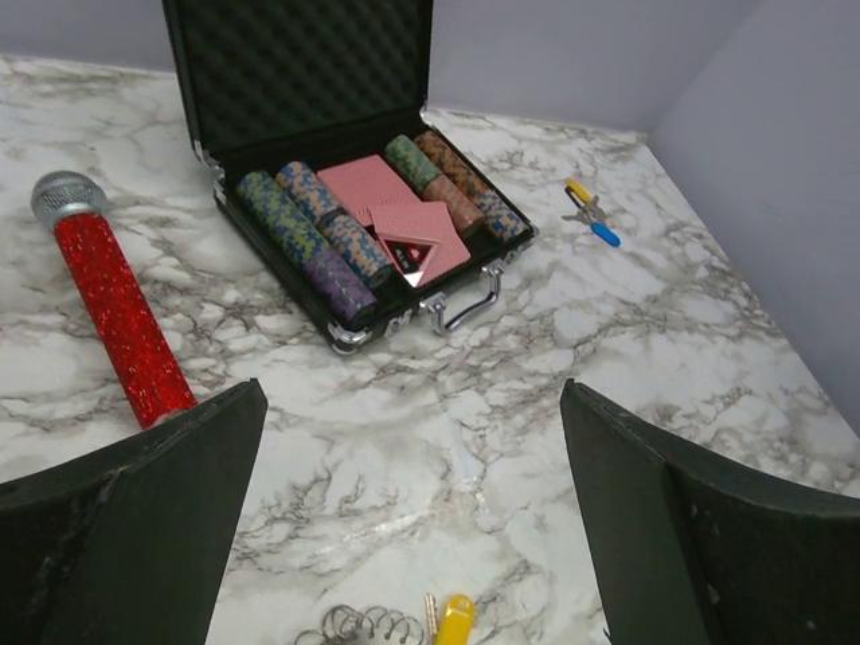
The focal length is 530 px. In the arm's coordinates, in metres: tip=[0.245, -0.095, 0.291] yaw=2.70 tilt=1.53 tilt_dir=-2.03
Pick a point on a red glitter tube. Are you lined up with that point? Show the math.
Red glitter tube: at (70, 202)
Going straight down, the gripper lands at: (275, 587)
Offset right in the image ≈ -0.209 m
Offset up in the image ≈ 0.250 m
Image right, in the arm's axes = (cos(yaw), sin(yaw)) = (cos(2.70), sin(2.70)) = (-0.904, 0.427)
Image up, in the arm's axes = (-sin(yaw), cos(yaw)) = (-0.427, -0.904)
Move = offset right × image right + offset up × image up = -0.209 × (-0.904, 0.427) + 0.250 × (-0.427, -0.904) = (0.082, -0.315) m
Target = tip + move = (0.245, -0.095) + (0.082, -0.315) = (0.327, -0.410) m
Distance to move = √(0.082² + (-0.315)²) = 0.325 m
Lined up (within 0.02 m)? 0.325 ≥ 0.02, so no
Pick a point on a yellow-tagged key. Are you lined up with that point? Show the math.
Yellow-tagged key: at (458, 618)
Going straight down, the gripper lands at: (275, 587)
Offset right in the image ≈ 0.132 m
Offset up in the image ≈ -0.014 m
Image right, in the arm's axes = (cos(yaw), sin(yaw)) = (cos(2.70), sin(2.70)) = (-0.904, 0.427)
Image up, in the arm's axes = (-sin(yaw), cos(yaw)) = (-0.427, -0.904)
Move = offset right × image right + offset up × image up = 0.132 × (-0.904, 0.427) + (-0.014) × (-0.427, -0.904) = (-0.113, 0.069) m
Target = tip + move = (0.245, -0.095) + (-0.113, 0.069) = (0.132, -0.026) m
Distance to move = √((-0.113)² + 0.069²) = 0.132 m
Lined up (within 0.02 m)? 0.132 ≥ 0.02, so no
